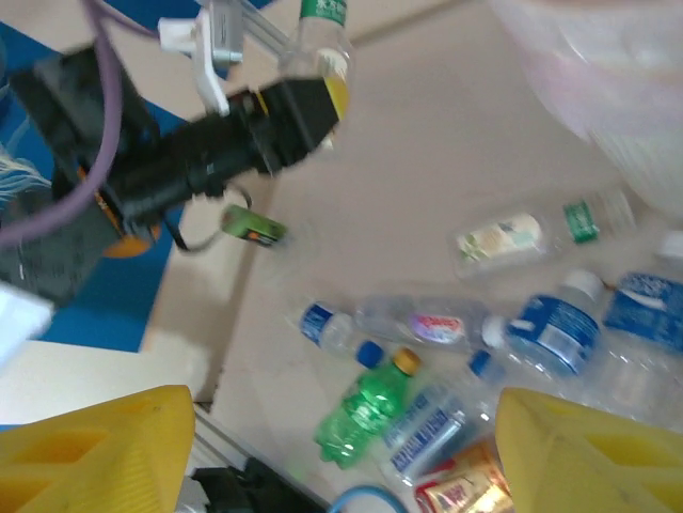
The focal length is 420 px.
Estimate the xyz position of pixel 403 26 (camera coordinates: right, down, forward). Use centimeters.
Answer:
(10.7, -38.2, 69.1)

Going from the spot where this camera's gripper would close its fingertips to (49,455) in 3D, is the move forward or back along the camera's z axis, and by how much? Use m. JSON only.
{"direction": "back", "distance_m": 0.025}

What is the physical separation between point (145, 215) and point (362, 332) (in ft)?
1.111

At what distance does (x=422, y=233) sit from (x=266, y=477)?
1.329 ft

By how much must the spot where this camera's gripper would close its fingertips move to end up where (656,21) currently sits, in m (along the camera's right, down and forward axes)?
(0.103, -0.111, 0.043)

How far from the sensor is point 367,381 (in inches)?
18.55

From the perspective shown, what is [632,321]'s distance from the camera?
1.022ft

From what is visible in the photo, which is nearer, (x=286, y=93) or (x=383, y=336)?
(x=286, y=93)

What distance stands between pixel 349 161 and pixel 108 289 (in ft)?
1.452

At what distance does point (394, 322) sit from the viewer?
473 millimetres

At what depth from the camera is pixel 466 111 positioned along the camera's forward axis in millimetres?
549

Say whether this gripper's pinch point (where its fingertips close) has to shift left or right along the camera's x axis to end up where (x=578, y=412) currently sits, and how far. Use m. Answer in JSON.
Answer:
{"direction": "right", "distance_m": 0.044}

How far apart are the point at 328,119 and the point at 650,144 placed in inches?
8.30

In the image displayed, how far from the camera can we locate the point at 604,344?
1.081 feet

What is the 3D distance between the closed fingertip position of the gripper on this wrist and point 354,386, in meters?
0.404

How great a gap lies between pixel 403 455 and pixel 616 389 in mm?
199

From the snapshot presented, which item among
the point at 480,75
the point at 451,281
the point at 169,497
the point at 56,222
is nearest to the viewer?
the point at 169,497

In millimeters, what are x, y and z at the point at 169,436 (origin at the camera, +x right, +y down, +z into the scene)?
(-34, 36, 83)

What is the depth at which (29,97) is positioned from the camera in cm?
25.2

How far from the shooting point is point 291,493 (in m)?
0.552

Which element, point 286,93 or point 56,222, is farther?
point 286,93

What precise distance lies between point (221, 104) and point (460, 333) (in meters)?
0.297

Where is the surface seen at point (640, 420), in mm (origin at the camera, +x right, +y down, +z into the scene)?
(217, 118, 299)

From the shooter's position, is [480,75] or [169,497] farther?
[480,75]

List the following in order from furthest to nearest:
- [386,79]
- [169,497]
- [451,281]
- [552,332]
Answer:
1. [386,79]
2. [451,281]
3. [552,332]
4. [169,497]

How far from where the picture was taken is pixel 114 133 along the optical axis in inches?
10.32

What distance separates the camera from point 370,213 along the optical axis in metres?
0.615
